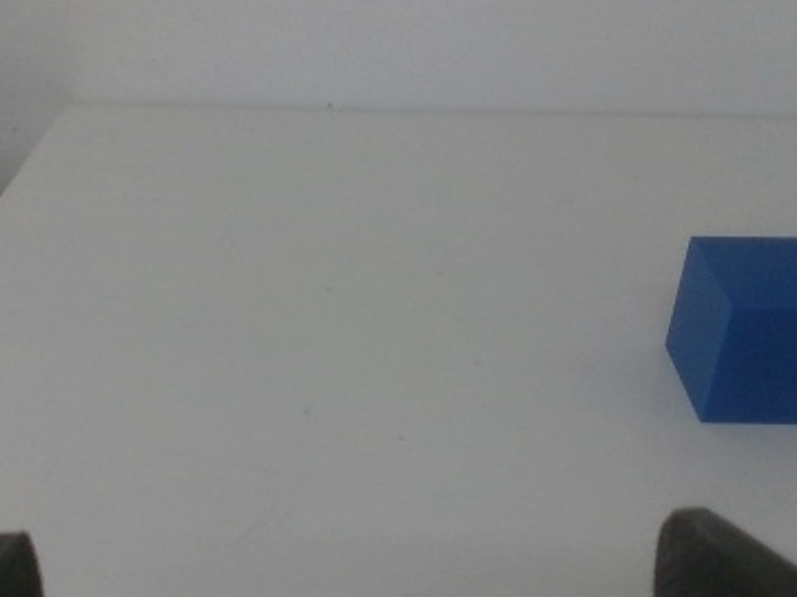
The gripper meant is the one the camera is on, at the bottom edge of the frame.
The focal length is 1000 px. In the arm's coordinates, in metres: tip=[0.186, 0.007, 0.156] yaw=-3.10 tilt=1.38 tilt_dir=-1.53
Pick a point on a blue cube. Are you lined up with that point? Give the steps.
Blue cube: pixel (775, 306)
Going straight down, the gripper lands: below the image
Offset right in the image ≈ 0.145 m
Offset up in the image ≈ 0.198 m
Image right, in the arm's axes = (cos(yaw), sin(yaw)) = (cos(-3.10), sin(-3.10)) = (-0.999, -0.042)
Image up, in the arm's axes = (-sin(yaw), cos(yaw)) = (0.042, -0.999)
Move = offset right * image right + offset up * image up = 0.145 * (-0.999, -0.042) + 0.198 * (0.042, -0.999) = (-0.137, -0.204) m
Goal = tip + move = (0.186, 0.007) + (-0.137, -0.204) = (0.049, -0.197) m
Distance to move = sqrt((-0.137)^2 + (-0.204)^2) = 0.246 m
Lined up (within 0.02 m)? 0.246 >= 0.02, so no
